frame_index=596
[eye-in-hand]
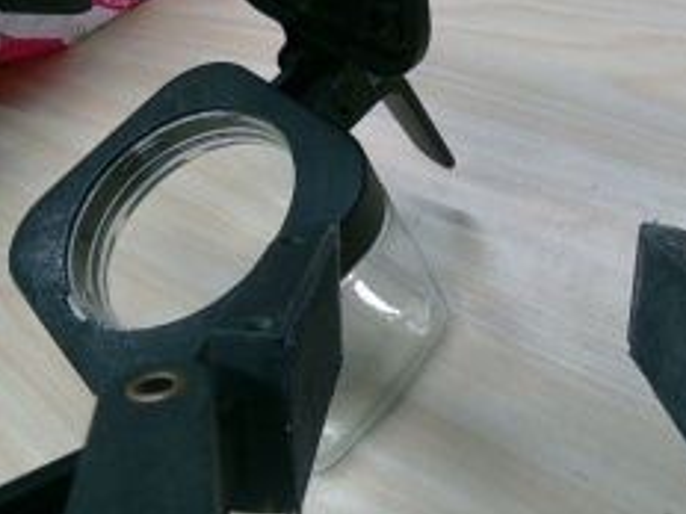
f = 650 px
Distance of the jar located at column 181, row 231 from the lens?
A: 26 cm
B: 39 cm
A
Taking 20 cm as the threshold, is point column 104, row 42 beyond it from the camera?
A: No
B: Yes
B
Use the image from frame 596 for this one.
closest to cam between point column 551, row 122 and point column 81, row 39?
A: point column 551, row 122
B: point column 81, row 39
A
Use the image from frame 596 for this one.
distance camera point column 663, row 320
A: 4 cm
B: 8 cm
B
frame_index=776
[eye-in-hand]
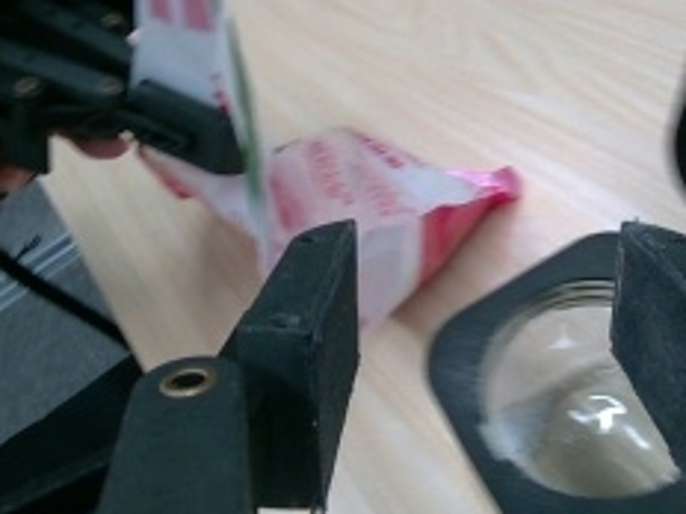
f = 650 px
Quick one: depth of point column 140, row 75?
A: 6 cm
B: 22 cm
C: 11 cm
B
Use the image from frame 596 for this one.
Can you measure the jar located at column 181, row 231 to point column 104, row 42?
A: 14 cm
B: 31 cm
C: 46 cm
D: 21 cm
A
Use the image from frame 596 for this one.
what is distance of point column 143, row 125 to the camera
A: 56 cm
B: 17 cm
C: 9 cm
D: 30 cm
B
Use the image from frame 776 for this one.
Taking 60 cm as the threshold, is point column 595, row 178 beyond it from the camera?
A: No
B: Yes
A
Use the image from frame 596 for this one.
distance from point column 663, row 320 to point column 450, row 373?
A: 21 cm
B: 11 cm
B
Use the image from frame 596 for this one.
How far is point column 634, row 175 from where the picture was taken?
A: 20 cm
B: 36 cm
A
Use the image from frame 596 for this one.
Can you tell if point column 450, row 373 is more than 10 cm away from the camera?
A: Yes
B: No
A
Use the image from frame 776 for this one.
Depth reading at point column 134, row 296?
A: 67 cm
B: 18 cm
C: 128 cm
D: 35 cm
D
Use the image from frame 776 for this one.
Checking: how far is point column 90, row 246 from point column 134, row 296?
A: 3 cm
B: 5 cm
B
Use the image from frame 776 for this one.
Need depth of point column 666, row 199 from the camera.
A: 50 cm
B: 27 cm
B
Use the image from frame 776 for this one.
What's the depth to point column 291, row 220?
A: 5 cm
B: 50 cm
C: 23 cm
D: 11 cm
C
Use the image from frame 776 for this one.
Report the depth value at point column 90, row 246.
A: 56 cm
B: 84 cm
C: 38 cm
C
